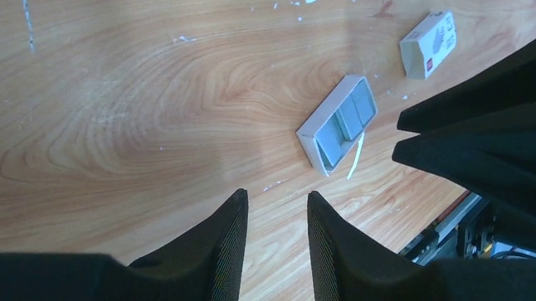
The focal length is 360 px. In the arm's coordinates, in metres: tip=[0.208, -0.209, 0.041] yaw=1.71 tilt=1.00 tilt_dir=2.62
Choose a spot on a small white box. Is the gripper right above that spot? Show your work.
Small white box: pixel (428, 42)
Where the gripper would land: (227, 181)
Error right in the picture: about 0.162 m
Error up in the picture: about 0.082 m
Picture right, in the arm's axes = (cos(yaw), sin(yaw)) = (cos(1.71), sin(1.71)) = (-0.139, 0.990)
Picture up, in the arm's axes = (-sin(yaw), cos(yaw)) = (-0.990, -0.139)
Move = error right * picture right + error up * picture up = 0.162 * (-0.139, 0.990) + 0.082 * (-0.990, -0.139) = (-0.104, 0.149) m
Target = tip + move = (0.208, -0.209) + (-0.104, 0.149) = (0.104, -0.060) m
Distance to move = sqrt((-0.104)^2 + 0.149^2) = 0.182 m
Lined up (within 0.02 m)? 0.182 >= 0.02, so no
